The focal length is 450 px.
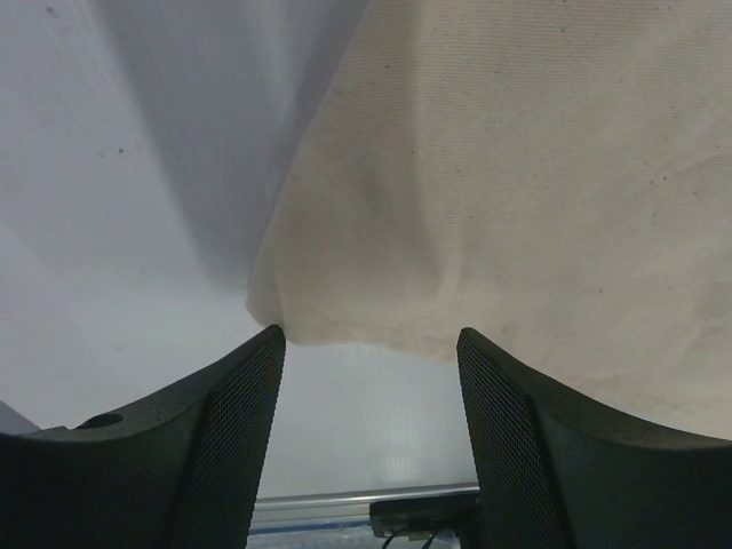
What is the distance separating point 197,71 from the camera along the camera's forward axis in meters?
0.10

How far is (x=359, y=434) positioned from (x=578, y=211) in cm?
17.2

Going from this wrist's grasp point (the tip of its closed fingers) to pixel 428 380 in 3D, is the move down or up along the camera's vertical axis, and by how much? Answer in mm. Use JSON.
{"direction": "down", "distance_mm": 27}

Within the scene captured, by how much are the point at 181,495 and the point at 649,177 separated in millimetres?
140

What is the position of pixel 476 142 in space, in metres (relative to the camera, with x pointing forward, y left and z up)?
(0.118, -0.027, 0.036)

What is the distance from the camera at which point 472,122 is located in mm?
113

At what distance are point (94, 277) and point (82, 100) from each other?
0.07m

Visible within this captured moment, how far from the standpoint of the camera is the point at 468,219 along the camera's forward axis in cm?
13.7

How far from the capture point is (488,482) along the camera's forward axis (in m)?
0.11

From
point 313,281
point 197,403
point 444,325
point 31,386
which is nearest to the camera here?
point 197,403

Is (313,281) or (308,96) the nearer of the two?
(308,96)

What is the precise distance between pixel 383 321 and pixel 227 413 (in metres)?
0.09

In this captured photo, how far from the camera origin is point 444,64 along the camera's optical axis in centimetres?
10.3

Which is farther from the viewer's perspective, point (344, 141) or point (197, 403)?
point (344, 141)

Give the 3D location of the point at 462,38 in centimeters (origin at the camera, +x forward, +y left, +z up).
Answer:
(9.8, -2.0, 5.3)

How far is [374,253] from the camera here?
5.74 inches

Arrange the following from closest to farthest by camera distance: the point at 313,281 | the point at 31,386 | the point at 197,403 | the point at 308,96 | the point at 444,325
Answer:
the point at 197,403 → the point at 308,96 → the point at 313,281 → the point at 444,325 → the point at 31,386

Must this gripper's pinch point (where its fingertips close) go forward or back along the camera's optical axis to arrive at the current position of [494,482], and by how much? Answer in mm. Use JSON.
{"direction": "back", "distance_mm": 44}

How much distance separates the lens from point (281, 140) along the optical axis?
0.12 m

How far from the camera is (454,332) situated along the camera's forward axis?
18.0 cm

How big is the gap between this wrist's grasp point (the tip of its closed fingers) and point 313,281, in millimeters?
28

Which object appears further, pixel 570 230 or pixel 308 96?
pixel 570 230

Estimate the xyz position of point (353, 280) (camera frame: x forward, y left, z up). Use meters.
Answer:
(0.155, 0.007, -0.001)

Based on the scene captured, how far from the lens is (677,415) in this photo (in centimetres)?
24.7

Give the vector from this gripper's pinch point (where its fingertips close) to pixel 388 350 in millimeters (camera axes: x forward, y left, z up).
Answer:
(39, -7, -10)

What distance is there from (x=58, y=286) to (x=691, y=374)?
27.3 cm

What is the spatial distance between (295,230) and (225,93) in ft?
0.15
